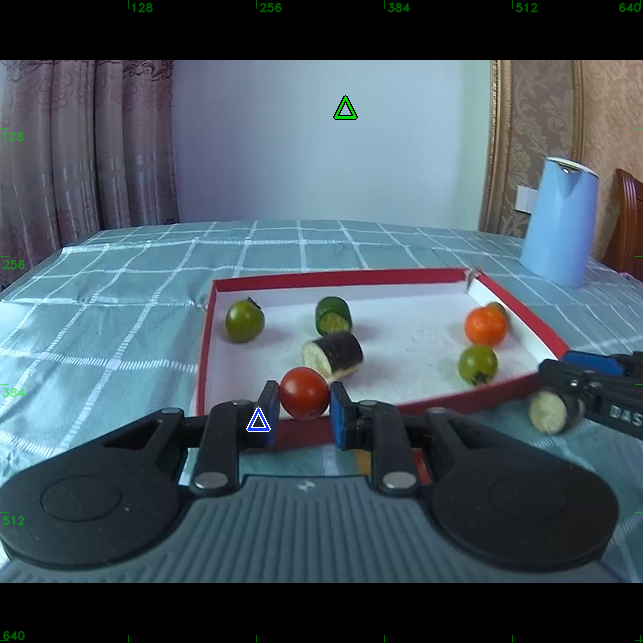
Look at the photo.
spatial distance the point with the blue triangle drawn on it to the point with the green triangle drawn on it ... 117.6 centimetres
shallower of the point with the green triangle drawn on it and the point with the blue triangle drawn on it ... The point with the blue triangle drawn on it
